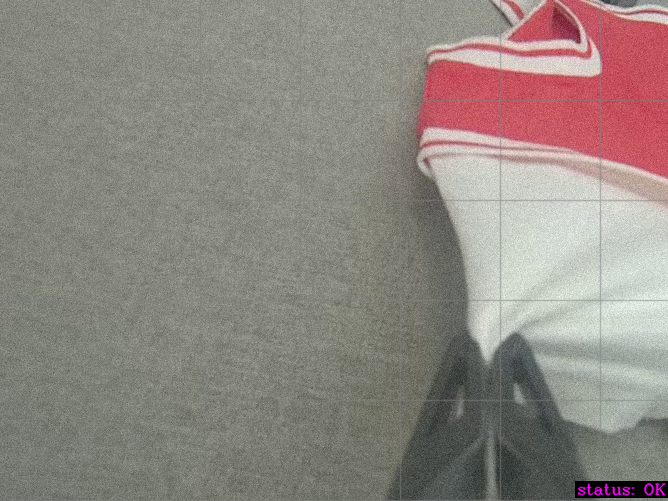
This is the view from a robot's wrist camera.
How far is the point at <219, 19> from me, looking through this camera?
About 0.237 metres from the camera.

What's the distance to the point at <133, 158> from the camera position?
Maybe 0.185 metres.

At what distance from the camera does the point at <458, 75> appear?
Looks like 0.219 metres.

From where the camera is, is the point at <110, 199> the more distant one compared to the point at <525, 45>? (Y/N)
N.

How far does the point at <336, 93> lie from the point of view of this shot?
0.219 metres from the camera.

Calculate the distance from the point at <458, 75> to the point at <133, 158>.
About 0.113 metres, straight-line.

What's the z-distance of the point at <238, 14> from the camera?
0.241 metres.

